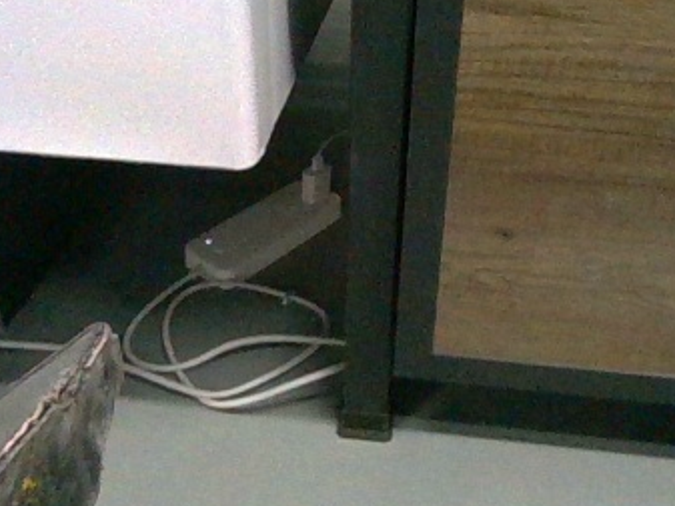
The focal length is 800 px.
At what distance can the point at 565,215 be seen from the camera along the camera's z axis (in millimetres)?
577

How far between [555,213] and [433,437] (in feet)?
0.942

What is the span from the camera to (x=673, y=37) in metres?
0.482

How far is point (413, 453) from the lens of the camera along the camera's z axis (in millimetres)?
757

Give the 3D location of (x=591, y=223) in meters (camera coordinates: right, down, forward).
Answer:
(0.186, -0.022, 0.576)

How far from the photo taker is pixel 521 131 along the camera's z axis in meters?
0.540

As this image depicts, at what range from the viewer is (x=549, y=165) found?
21.77 inches

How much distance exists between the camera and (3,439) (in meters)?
0.077

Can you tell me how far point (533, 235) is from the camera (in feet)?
1.943

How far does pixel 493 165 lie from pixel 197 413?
0.415m

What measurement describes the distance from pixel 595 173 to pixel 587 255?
0.241ft

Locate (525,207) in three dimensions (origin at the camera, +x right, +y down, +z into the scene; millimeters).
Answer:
(138, -34, 578)

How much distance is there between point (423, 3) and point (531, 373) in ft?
1.128

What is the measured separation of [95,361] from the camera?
9.2 centimetres

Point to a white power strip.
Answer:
(257, 231)
